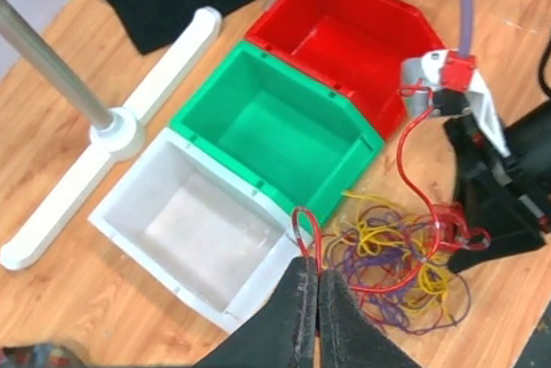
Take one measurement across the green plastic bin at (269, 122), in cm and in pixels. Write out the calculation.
Physical size ≈ 18.4 cm
Edge pixels: (209, 78), (354, 182)
Apparent size = √((354 − 209)² + (182 − 78)²) = 178 px
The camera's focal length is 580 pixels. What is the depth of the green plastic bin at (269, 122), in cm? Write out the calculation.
Distance = focal length × physical size ÷ apparent size = 580 × 18.4 ÷ 178 = 60.0 cm
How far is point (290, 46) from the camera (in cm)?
66.3
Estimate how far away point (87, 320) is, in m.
0.604
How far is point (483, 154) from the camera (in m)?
0.388
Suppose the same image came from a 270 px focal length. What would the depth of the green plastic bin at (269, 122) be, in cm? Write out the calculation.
Distance = focal length × physical size ÷ apparent size = 270 × 18.4 ÷ 178 = 27.9 cm
